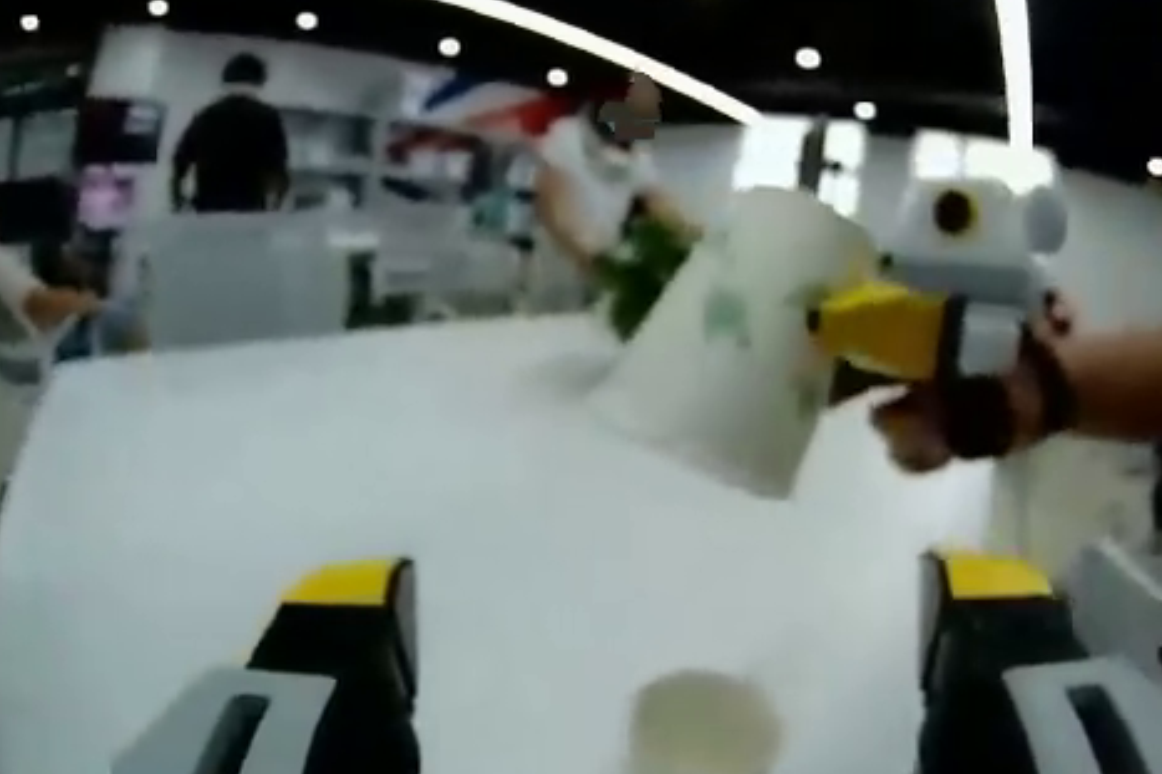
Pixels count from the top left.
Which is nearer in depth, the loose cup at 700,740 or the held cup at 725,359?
The held cup.
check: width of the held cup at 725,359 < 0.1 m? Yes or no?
Yes.
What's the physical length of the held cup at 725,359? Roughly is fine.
0.08 m.
